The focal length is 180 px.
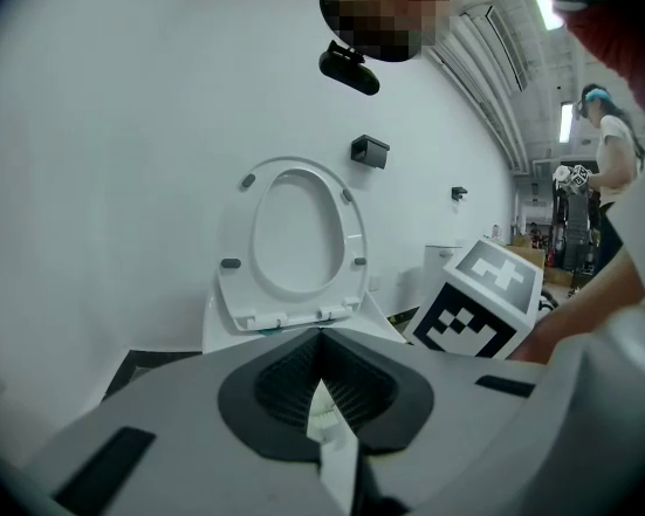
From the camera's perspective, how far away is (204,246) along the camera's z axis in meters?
0.578

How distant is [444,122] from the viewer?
107.8 centimetres

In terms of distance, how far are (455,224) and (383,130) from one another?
1109mm

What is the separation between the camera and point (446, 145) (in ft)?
3.689

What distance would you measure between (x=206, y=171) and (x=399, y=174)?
98.8 centimetres

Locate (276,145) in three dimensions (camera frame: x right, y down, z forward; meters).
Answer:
(-0.186, -0.448, 0.613)

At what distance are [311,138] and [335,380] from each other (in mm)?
824

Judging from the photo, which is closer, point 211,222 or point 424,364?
point 424,364

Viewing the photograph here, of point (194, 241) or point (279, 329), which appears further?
point (194, 241)

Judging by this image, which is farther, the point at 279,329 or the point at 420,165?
the point at 420,165

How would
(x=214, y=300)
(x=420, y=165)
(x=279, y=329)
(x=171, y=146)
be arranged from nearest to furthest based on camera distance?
(x=214, y=300) < (x=279, y=329) < (x=171, y=146) < (x=420, y=165)

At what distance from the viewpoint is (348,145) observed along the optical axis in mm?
748

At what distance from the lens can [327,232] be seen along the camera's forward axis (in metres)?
0.447

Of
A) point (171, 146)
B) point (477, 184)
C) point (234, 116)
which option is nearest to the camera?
point (171, 146)

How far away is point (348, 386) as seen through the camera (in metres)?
0.086

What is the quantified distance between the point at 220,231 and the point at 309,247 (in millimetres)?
203

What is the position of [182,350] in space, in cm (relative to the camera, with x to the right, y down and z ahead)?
(-58.2, 39.9, 58.9)

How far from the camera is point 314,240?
433 millimetres

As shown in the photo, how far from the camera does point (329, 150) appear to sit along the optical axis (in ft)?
2.340

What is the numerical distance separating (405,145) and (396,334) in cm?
108.4

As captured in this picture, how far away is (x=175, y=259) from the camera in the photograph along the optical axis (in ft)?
1.758

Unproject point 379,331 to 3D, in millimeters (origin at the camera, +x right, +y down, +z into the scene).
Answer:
(139, 182, 408)

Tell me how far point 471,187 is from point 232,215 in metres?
2.158
